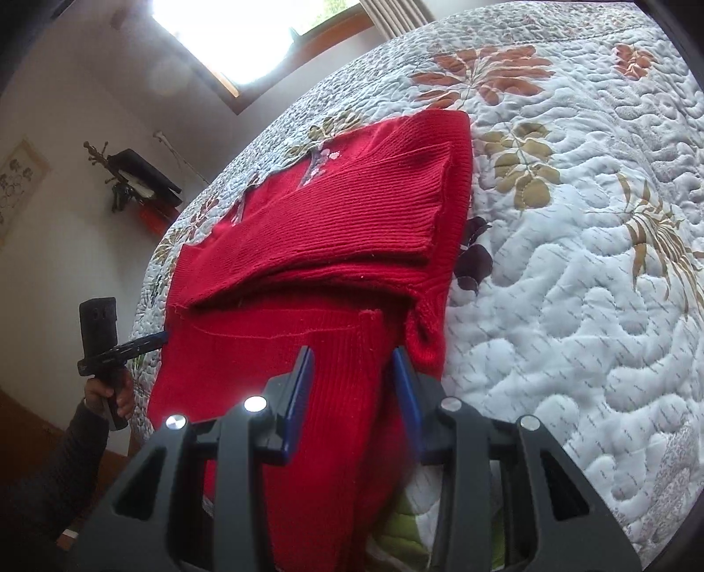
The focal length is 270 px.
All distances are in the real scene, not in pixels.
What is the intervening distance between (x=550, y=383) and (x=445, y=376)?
45mm

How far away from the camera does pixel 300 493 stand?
0.329ft

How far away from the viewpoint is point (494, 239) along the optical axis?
12.0cm

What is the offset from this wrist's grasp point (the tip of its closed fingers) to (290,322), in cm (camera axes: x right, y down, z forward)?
(-4.1, -1.5, 3.5)

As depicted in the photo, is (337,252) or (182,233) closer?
(337,252)

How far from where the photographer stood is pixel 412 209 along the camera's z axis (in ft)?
0.443

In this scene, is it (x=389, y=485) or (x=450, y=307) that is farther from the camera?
(x=450, y=307)

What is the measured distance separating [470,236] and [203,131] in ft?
9.121

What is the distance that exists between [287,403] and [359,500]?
64 mm

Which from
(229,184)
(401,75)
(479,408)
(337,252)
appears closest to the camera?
(479,408)

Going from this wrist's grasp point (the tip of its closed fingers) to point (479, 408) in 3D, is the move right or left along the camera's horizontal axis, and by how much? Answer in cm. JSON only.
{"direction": "right", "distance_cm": 4.7}

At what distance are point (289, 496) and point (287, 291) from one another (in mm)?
128

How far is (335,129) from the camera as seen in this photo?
0.953 ft

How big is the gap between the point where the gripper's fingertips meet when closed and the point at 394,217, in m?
0.078

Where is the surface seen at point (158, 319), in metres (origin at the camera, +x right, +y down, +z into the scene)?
(-0.384, 0.061, 0.424)

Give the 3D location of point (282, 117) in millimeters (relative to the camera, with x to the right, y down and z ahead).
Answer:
(-154, -368, 480)

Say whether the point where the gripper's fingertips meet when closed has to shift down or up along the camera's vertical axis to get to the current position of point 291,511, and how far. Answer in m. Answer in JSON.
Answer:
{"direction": "down", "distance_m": 0.075}

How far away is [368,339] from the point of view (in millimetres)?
119

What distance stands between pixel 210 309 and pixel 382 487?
23.0 cm

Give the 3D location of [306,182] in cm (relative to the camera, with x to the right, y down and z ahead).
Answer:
(-4.8, -10.7, 25.5)

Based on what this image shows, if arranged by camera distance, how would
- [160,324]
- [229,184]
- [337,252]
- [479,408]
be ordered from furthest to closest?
[229,184] > [160,324] > [337,252] > [479,408]

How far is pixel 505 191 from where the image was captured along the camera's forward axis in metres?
0.127

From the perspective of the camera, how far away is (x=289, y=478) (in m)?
0.106

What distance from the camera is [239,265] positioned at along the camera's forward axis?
0.230 meters

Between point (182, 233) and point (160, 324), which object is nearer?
point (160, 324)

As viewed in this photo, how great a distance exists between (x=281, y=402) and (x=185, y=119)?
285.9 cm

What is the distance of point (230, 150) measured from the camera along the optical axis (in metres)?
2.168
